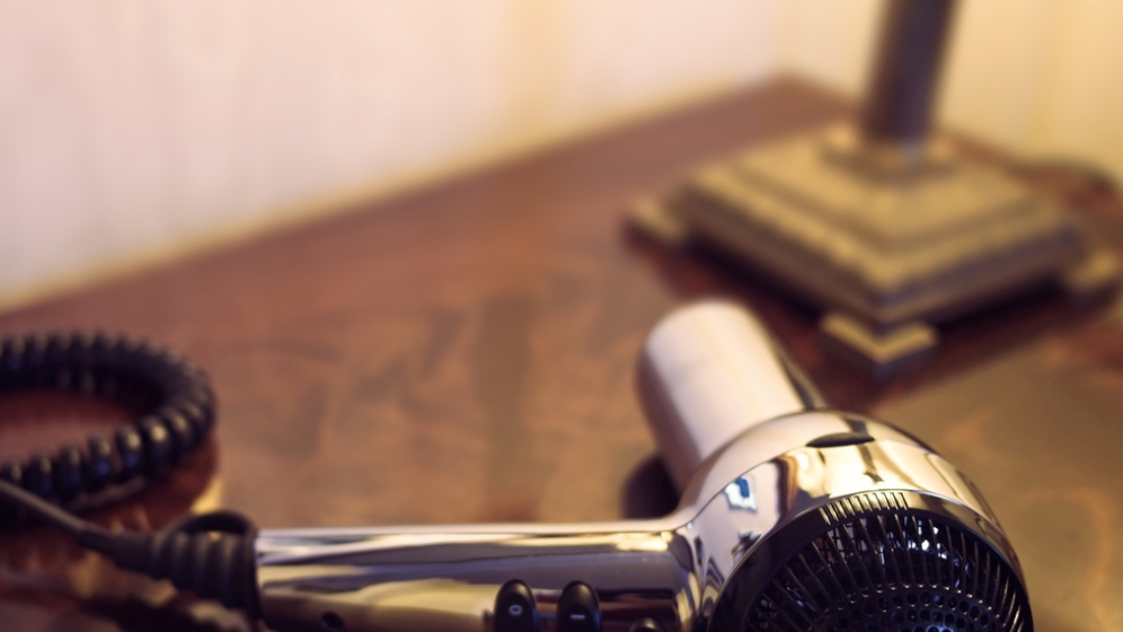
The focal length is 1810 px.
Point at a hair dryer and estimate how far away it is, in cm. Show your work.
Location: (718, 580)
Endpoints: (238, 567), (1023, 587)
Size in pixels = √((1023 − 238)² + (587 − 567)²) = 785 px
Physical size ≈ 20.0 cm
Distance from the camera = focal length × physical size ÷ size in pixels = 1810 × 20.0 ÷ 785 = 46.1 cm
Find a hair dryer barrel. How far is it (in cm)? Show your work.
Location: (713, 383)
Endpoints: (650, 426), (774, 342)
Size in pixels = √((774 − 650)² + (426 − 342)²) = 150 px
Physical size ≈ 4.5 cm
Distance from the camera = focal length × physical size ÷ size in pixels = 1810 × 4.5 ÷ 150 = 54.3 cm
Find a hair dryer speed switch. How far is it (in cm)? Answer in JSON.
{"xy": [516, 631], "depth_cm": 47.5}
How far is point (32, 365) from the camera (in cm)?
62.1
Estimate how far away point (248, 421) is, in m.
0.61
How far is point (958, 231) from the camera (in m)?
0.65
